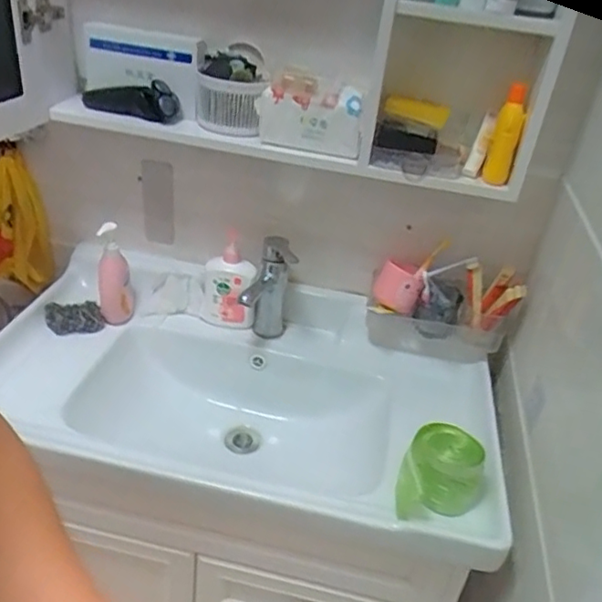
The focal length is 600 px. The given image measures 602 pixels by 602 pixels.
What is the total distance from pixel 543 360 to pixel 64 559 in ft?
2.492

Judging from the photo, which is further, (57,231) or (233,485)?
(57,231)

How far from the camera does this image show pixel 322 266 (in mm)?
1118

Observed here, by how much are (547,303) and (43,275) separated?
35.95 inches

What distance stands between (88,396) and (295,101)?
0.568 metres

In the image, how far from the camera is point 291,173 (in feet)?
2.949

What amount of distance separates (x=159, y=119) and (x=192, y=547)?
0.630 metres

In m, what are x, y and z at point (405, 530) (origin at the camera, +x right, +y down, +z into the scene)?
(0.129, 0.284, 0.739)

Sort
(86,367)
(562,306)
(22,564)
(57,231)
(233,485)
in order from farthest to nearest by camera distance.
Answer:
(57,231)
(86,367)
(562,306)
(233,485)
(22,564)

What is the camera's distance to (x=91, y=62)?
0.946 m

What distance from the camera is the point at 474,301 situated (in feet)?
3.320

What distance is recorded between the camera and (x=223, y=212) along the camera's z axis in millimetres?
1030

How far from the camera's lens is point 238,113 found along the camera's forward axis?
87.4cm

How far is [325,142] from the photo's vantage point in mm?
851

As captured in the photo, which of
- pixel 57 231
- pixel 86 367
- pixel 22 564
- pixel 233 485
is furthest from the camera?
pixel 57 231

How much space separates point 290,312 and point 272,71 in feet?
1.410

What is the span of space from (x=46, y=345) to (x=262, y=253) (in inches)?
15.46

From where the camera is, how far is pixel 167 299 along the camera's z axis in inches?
43.88

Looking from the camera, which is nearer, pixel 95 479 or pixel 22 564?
pixel 22 564

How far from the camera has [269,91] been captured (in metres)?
0.847

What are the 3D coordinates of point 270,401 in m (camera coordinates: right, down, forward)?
(-0.055, 0.181, 1.071)

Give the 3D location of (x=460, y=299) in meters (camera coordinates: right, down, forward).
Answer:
(0.265, -0.002, 0.993)

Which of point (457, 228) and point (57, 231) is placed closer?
point (457, 228)
